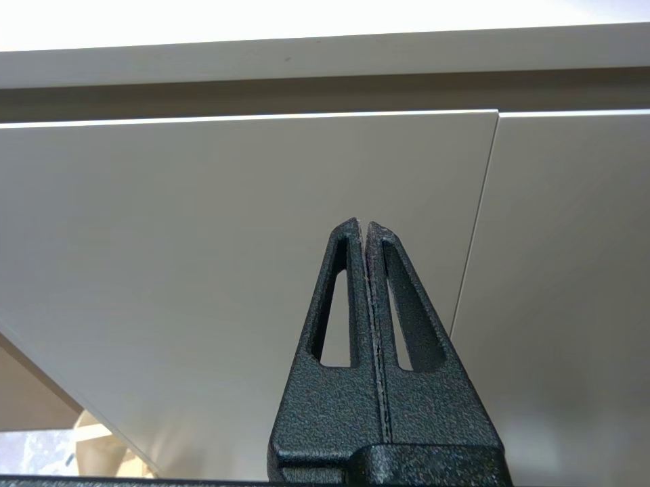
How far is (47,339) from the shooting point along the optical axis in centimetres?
54.4

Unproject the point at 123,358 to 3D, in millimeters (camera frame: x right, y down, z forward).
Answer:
(-259, 149, 562)

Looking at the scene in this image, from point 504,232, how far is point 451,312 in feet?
0.371

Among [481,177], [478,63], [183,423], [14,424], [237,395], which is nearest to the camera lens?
[478,63]

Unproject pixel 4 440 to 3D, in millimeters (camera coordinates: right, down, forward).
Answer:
(-761, 468, 1030)

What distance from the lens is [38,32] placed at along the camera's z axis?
0.293 metres

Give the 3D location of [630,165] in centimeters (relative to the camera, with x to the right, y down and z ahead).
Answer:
(20.5, -5.2, 29.1)

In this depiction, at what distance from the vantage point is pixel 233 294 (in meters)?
0.438

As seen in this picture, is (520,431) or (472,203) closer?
(472,203)

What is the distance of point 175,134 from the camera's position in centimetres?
30.8

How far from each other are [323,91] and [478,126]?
102 mm

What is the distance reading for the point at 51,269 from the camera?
43.6 centimetres

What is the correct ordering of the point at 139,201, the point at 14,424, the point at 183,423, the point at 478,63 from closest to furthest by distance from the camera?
the point at 478,63 → the point at 139,201 → the point at 183,423 → the point at 14,424

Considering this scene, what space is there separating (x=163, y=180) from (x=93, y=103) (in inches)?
2.75

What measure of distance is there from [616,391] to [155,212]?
1.780ft

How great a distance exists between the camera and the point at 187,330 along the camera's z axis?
49.6cm

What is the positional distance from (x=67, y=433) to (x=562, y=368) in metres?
1.073

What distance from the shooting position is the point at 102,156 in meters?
0.328

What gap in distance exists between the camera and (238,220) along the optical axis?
14.25 inches

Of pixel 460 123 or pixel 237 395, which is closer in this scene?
pixel 460 123

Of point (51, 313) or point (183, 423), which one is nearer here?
point (51, 313)

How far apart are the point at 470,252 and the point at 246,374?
33.5cm

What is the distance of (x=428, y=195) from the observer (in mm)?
327
